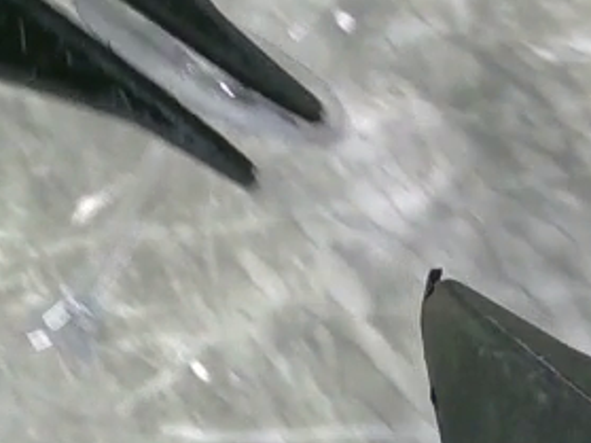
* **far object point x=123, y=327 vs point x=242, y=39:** point x=123, y=327
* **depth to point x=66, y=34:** 135 mm
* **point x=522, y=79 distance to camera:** 259 mm
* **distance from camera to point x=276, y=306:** 306 mm
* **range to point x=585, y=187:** 251 mm
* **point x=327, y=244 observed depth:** 295 mm
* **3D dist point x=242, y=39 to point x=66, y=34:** 35 mm
